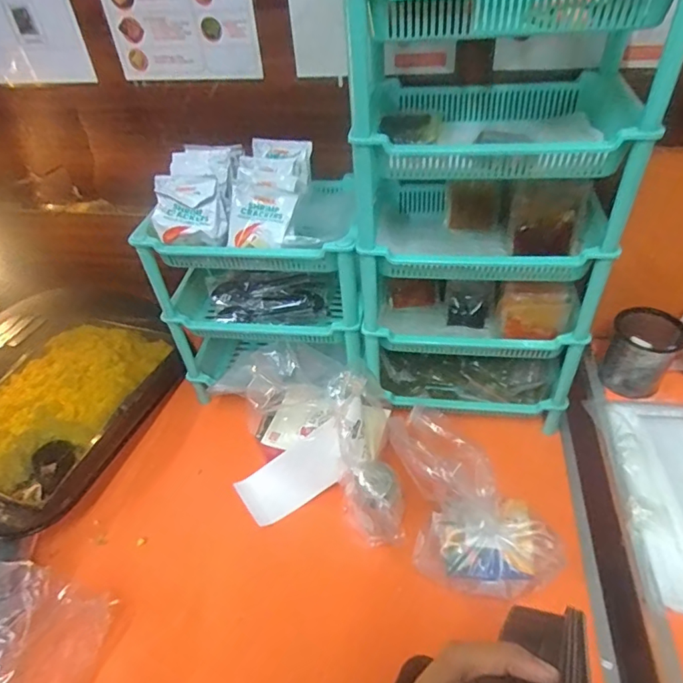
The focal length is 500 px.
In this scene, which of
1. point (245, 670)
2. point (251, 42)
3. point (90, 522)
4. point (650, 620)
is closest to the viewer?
point (650, 620)

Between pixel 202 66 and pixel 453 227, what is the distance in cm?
41.7

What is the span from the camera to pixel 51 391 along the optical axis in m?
0.867

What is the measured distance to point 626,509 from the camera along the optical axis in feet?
1.909

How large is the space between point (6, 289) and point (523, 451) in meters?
0.977

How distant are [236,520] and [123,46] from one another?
68.0 centimetres

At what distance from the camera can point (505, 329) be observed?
69.2 centimetres

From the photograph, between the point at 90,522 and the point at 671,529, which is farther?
the point at 90,522

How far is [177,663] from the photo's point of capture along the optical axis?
59.3 centimetres

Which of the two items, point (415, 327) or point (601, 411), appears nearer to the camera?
point (601, 411)

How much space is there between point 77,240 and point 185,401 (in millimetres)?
380

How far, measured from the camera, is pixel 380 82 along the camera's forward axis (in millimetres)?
630

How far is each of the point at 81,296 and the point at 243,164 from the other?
0.506m

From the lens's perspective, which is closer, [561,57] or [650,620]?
[650,620]

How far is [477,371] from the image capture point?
0.833 metres

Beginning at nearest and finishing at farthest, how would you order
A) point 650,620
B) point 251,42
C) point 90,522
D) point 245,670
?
1. point 650,620
2. point 245,670
3. point 251,42
4. point 90,522

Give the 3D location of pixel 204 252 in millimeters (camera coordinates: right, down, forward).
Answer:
(-181, -118, 668)

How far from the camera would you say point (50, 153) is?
85.0 cm

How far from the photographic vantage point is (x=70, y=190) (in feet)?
2.925

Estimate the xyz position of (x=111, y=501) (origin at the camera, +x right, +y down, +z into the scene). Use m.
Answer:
(-0.349, 0.243, 0.766)

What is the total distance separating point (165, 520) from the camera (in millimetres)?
739

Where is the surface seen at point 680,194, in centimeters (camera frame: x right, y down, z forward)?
(42.3, -18.3, 63.0)

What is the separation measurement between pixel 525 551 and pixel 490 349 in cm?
26.7
